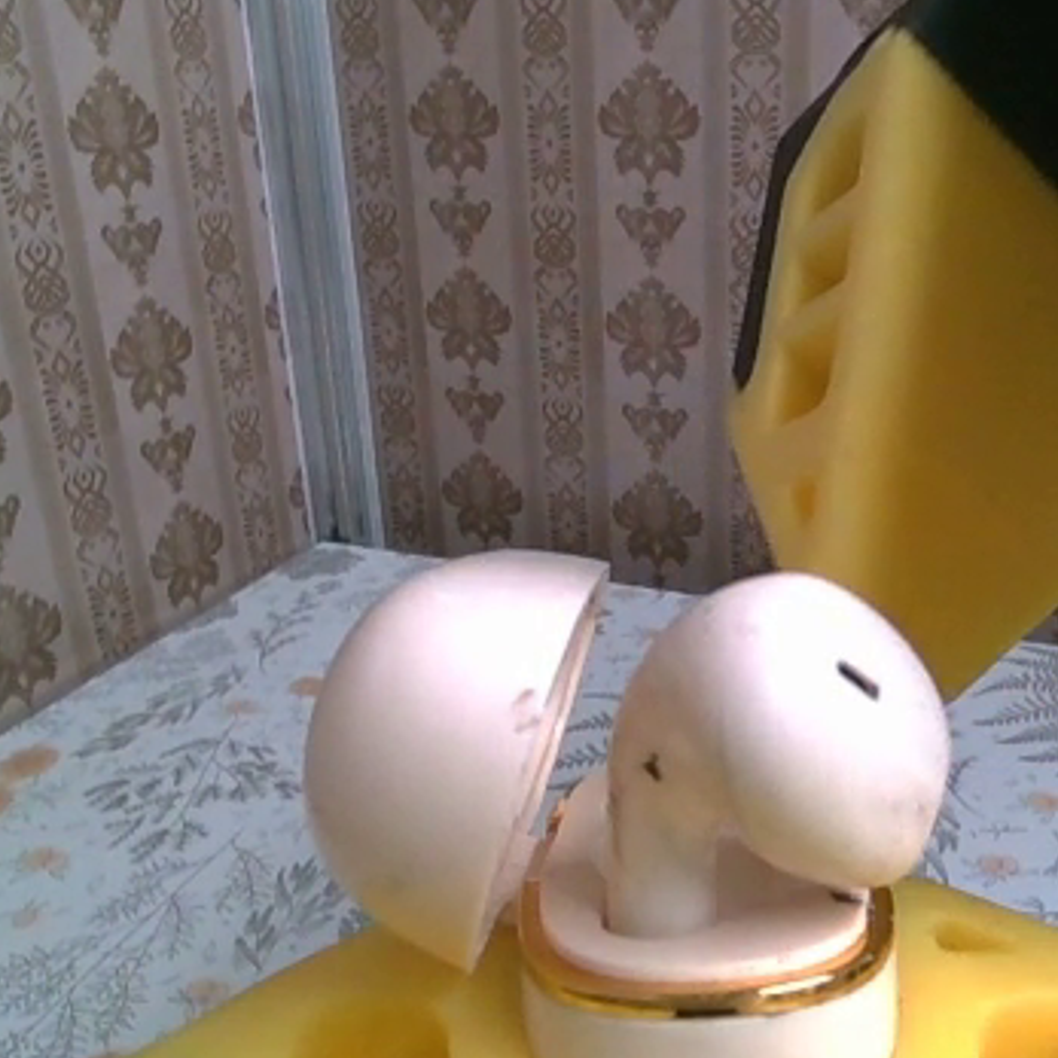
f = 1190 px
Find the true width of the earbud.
18 millimetres.
